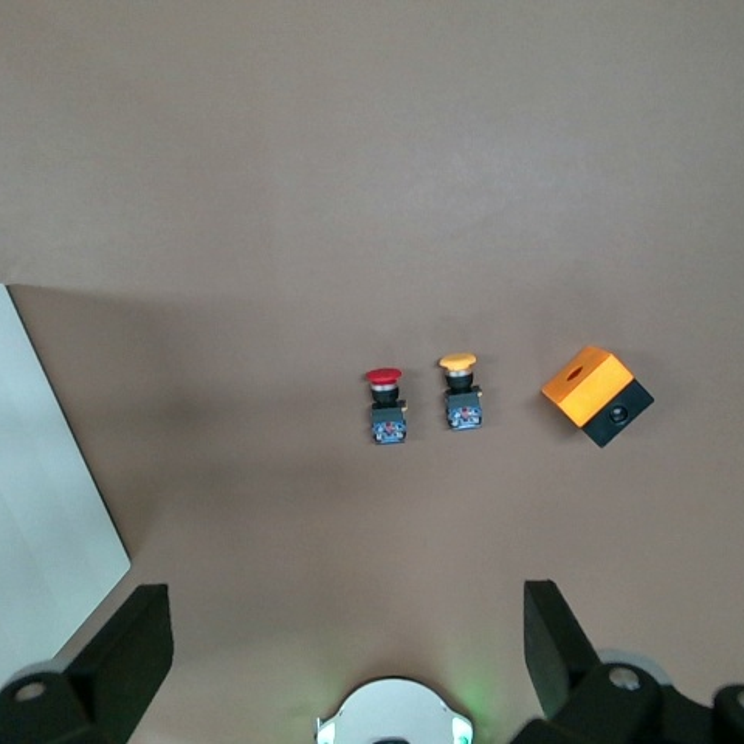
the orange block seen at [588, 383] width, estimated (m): 0.07
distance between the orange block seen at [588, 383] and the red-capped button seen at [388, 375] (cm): 20
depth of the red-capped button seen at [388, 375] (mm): 629
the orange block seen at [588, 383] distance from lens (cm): 58
